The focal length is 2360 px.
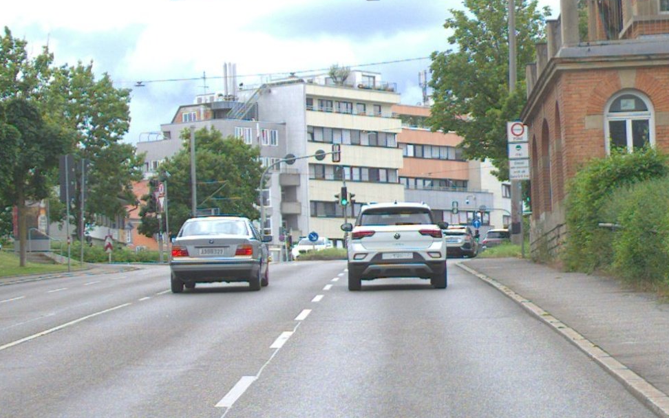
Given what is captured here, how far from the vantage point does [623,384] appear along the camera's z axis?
1866 cm

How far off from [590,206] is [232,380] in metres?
29.4

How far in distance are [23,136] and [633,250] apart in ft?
132

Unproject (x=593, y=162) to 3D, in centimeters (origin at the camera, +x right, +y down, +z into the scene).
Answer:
(552, -99, 5016)

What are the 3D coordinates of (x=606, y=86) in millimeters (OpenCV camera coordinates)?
(5809, -2590, 50234)

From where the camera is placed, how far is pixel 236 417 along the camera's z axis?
16.6 meters

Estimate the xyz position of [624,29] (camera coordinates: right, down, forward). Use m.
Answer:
(7.16, -4.43, 58.14)

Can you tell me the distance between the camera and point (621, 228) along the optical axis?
42.8 meters

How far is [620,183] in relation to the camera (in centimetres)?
4362

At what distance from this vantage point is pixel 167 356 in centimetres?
2333

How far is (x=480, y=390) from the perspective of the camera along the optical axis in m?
18.5

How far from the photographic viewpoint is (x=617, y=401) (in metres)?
17.2

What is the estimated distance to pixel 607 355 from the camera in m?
21.7

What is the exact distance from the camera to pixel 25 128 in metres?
76.6
